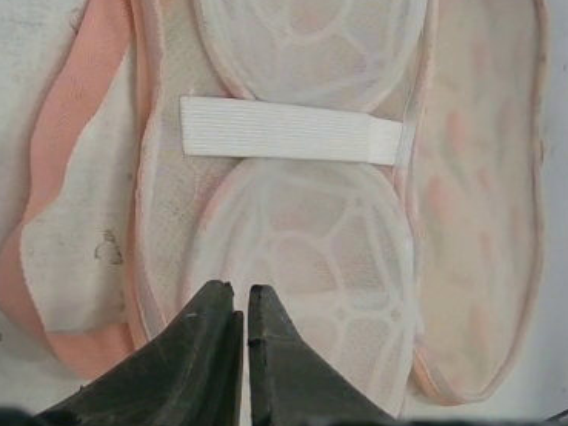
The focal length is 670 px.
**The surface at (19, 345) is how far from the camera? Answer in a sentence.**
The camera sees the surface at (19, 345) at a depth of 218 millimetres.

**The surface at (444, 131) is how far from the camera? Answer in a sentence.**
The camera sees the surface at (444, 131) at a depth of 400 millimetres.

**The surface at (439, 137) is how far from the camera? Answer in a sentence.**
The camera sees the surface at (439, 137) at a depth of 399 millimetres.

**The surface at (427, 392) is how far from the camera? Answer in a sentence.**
The camera sees the surface at (427, 392) at a depth of 384 millimetres.

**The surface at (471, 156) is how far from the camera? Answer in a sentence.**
The camera sees the surface at (471, 156) at a depth of 425 millimetres.

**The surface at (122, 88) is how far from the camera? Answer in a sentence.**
The camera sees the surface at (122, 88) at a depth of 243 millimetres.

